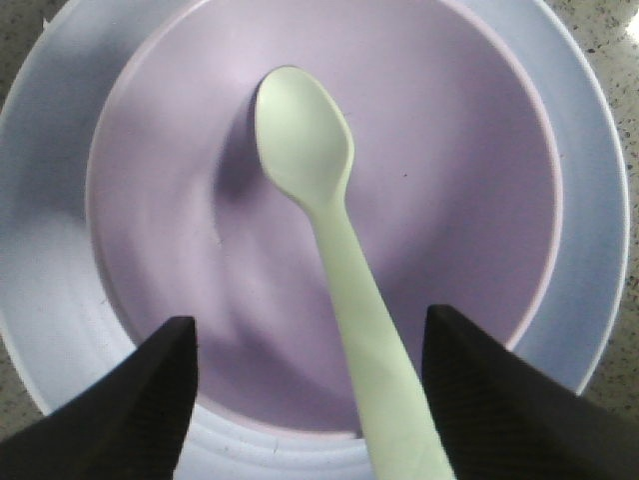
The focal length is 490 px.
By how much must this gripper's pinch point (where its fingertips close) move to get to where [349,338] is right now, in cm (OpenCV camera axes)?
(1.2, 0.5, 2.5)

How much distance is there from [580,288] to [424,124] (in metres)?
0.086

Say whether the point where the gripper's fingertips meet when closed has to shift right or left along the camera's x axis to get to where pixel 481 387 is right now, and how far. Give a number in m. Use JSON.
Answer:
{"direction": "right", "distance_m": 0.031}

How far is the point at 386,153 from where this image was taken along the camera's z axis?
7.48 inches

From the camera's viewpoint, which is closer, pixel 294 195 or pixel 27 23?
pixel 294 195

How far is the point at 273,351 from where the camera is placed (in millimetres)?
169

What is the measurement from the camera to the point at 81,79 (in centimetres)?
17.0

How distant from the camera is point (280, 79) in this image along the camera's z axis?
17.4cm

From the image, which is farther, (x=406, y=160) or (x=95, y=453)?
(x=406, y=160)

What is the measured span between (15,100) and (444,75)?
5.62 inches

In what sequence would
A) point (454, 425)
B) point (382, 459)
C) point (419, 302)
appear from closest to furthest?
1. point (454, 425)
2. point (382, 459)
3. point (419, 302)

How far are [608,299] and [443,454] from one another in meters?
0.095

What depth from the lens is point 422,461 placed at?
0.129 meters

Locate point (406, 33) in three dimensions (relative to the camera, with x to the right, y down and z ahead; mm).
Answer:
(33, -60, 162)

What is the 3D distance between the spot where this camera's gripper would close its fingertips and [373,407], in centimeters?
3.2

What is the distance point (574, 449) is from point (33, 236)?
0.557 feet

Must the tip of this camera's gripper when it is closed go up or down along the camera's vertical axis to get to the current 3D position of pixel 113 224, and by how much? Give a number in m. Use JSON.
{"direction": "up", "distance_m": 0.028}

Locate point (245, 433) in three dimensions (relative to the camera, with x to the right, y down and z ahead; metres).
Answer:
(-0.023, 0.081, 0.188)

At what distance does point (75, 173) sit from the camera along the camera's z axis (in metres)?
0.178

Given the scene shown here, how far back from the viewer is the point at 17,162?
0.168 metres

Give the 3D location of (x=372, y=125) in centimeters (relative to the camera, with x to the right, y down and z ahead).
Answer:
(2.5, -3.6, 18.8)

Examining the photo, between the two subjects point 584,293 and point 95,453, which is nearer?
point 95,453

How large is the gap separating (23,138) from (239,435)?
13.1 centimetres

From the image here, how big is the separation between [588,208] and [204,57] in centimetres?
15.3

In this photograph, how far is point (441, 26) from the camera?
0.506 ft

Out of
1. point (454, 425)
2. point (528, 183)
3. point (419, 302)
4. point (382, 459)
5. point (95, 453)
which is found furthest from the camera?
point (419, 302)

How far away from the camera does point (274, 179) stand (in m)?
0.172
